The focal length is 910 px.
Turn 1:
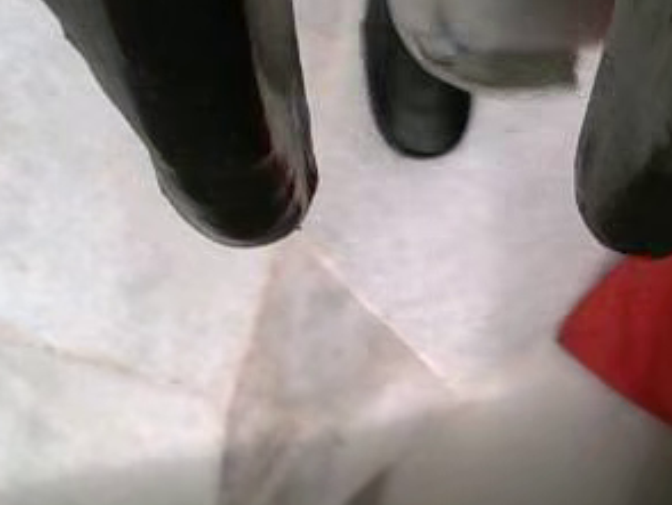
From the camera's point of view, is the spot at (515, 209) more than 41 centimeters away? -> Yes
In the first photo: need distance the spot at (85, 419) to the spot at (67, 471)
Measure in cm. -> 3.8 centimeters
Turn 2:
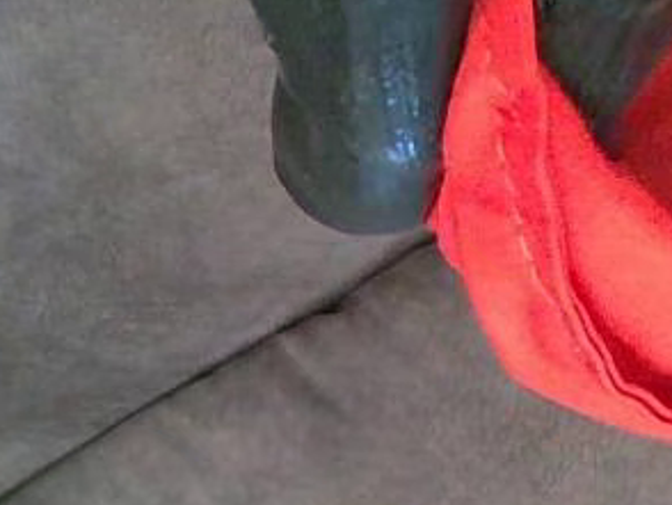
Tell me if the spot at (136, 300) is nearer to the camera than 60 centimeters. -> Yes
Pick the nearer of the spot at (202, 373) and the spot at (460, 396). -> The spot at (460, 396)
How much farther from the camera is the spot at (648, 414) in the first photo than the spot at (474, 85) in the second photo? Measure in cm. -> 57.8 centimeters
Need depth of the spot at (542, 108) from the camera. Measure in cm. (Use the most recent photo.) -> 5.9 centimeters
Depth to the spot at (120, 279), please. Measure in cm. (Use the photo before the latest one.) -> 61.8 centimeters
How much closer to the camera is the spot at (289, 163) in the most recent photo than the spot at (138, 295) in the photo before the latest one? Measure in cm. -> 54.1 centimeters
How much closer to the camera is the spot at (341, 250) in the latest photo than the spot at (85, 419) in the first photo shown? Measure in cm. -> 20.2 centimeters
